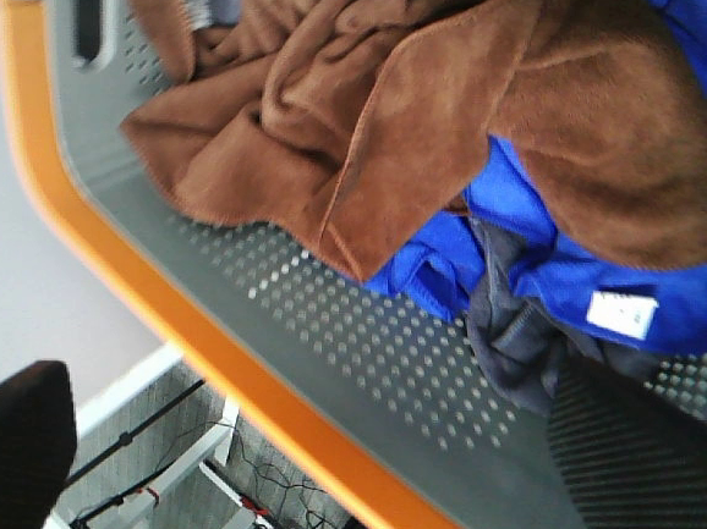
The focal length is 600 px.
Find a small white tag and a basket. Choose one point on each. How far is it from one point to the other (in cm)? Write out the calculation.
Small white tag: at (621, 313), depth ≈ 29.3 cm
Basket: at (328, 342), depth ≈ 35.1 cm
Difference in the image plane ≈ 14.2 cm
Depth difference = 35.1 − 29.3 = 5.8 cm
Distance = √(difference in the image plane² + depth difference²) = √(14.2² + 5.8²) = 15.3 cm
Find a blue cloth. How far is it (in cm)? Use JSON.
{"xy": [510, 221], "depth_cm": 32.5}
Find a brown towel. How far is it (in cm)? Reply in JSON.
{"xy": [414, 110], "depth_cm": 29.5}
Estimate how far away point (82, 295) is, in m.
0.42
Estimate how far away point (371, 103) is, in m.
0.28
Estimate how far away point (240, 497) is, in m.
2.59
